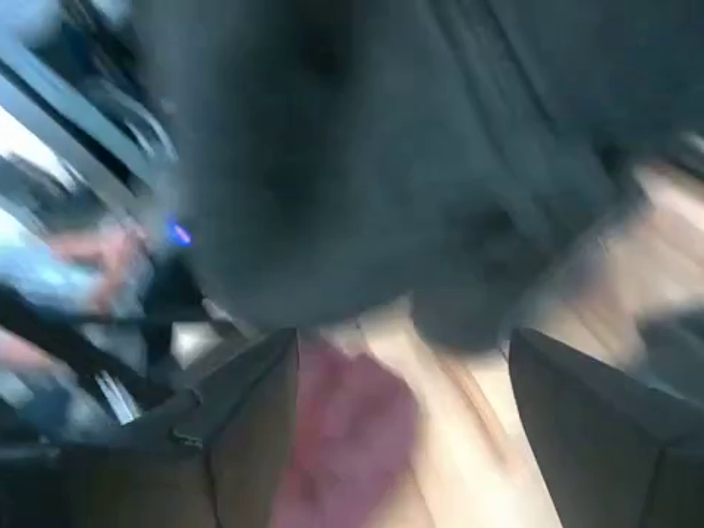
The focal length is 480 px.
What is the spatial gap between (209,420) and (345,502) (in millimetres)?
413

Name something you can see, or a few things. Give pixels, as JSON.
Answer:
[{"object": "blurred hat", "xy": [380, 163]}]

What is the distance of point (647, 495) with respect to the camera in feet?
0.203

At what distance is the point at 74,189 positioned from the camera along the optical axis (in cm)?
431.5

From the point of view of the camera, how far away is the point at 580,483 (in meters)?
0.077

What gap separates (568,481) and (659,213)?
48.8cm

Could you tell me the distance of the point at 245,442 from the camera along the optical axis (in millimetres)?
70

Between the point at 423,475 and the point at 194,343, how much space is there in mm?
482

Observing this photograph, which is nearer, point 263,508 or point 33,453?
point 33,453

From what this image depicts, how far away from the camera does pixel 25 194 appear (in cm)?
419.5

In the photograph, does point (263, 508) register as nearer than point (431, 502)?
Yes

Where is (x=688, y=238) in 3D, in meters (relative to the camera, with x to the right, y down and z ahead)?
(0.318, -0.024, 0.438)

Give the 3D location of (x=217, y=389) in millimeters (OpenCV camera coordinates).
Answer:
(-21, 19, 74)

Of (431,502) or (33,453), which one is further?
(431,502)

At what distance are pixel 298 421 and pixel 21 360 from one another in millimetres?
1018

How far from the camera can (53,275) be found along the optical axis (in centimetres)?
152.8

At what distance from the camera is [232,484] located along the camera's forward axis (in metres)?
0.066

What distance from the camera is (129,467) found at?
4.2 centimetres
